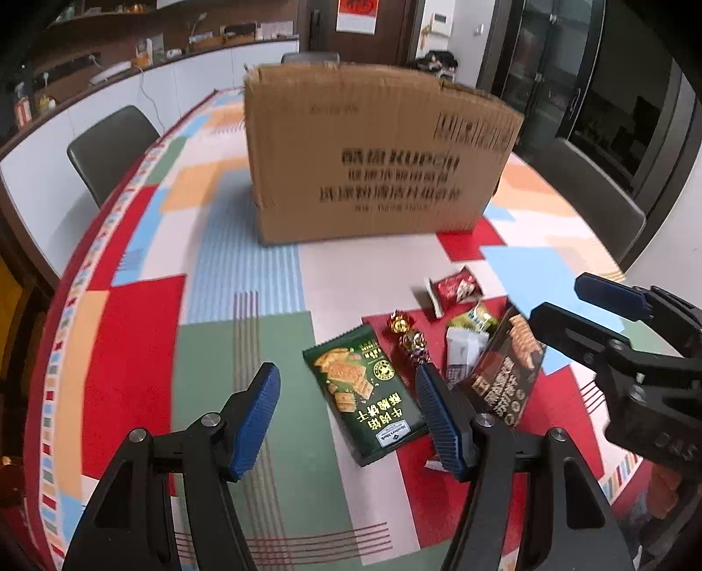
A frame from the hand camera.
distance from camera to the spot at (359, 89)? A rough figure will do. Tell me briefly.
=> Estimated at 137 mm.
Find the real distance, not the image one, between the spot at (493, 121) and the spot at (245, 424). A rough figure will do. Tell me briefly.
=> About 258 mm.
Please tell me the depth of the spot at (179, 462) as seen from the camera. A rough figure will do. Tell me briefly.
=> 58 mm from the camera.
